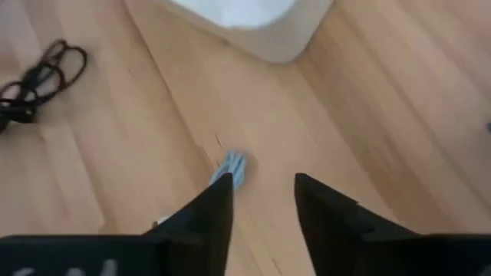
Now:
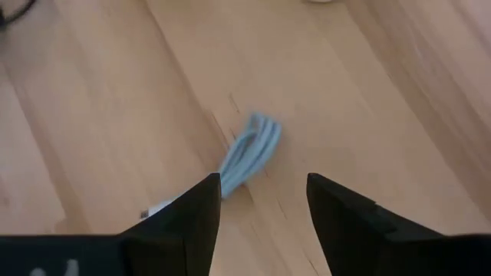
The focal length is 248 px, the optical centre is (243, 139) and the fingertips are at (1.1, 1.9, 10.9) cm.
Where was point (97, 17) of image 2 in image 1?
[124, 76]
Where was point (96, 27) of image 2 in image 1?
[123, 83]
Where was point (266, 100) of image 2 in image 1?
[240, 137]
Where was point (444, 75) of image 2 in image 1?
[372, 116]
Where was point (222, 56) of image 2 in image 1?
[210, 104]
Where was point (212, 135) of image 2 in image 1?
[203, 164]
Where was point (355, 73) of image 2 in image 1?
[305, 118]
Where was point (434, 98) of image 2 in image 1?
[364, 134]
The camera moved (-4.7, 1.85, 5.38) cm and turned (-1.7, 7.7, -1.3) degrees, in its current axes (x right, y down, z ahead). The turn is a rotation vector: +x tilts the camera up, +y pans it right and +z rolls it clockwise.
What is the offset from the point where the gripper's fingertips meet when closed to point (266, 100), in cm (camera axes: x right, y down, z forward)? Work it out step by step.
Match in image 1: (240, 137)
Lens distortion: small
Without the rotation = (240, 137) rotated by (1.7, -7.7, 1.3) degrees = (207, 129)
Parallax in x = 207 - 266 = -59 px
Pixels from centre = 207 - 243 = -36 px
Depth = (focal length * move right - pixels from centre * move ahead) / parallax = (248 * (-4.7) - (-36) * 5.38) / (-59) = (-1165.6 - (-193.68)) / (-59) = -971.92 / (-59) = 16.5 cm
Right of the camera = (x - centre x) * depth / focal length = (266 - 243) * 16.5 / 248 = 1.5 cm
Down from the camera = (y - centre y) * depth / focal length = (100 - 139) * 16.5 / 248 = -2.6 cm
Offset = (right, down, depth) - fingertips = (1.5, -2.6, 16.5) - (1.1, 1.9, 10.9) = (0.4, -4.5, 5.6) cm
Would closing now pinch that exact spot? no
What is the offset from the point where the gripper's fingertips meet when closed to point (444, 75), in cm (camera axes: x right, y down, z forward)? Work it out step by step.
Match in image 1: (372, 116)
Lens distortion: small
Without the rotation = (372, 116) rotated by (1.7, -7.7, 1.3) degrees = (333, 112)
Parallax in x = 333 - 444 = -111 px
Pixels from centre = 333 - 243 = 90 px
Depth = (focal length * move right - pixels from centre * move ahead) / parallax = (248 * (-4.7) - 90 * 5.38) / (-111) = (-1165.6 - 484.2) / (-111) = -1649.8 / (-111) = 14.9 cm
Right of the camera ≈ 12.3 cm
Down from the camera ≈ -3.9 cm
Offset = (right, down, depth) - fingertips = (12.3, -3.9, 14.9) - (1.1, 1.9, 10.9) = (11.2, -5.8, 4.0) cm
Would closing now pinch that exact spot? no
